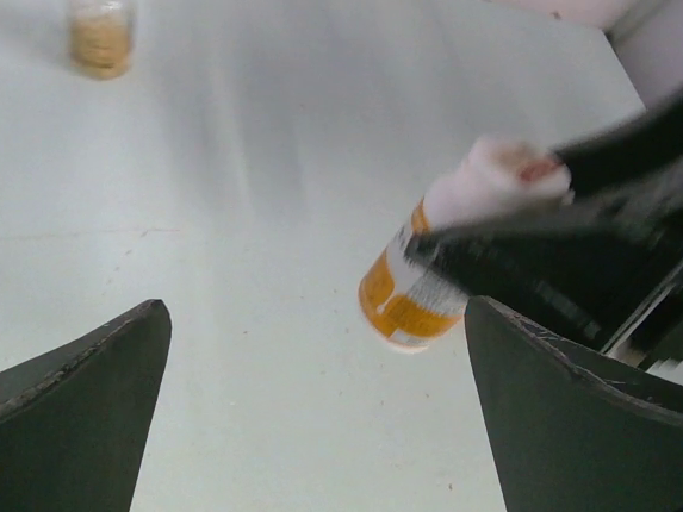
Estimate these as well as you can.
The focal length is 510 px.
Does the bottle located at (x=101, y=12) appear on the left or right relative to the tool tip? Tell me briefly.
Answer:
I'm going with left.
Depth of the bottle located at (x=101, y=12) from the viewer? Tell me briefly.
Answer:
That's 38.8 centimetres.
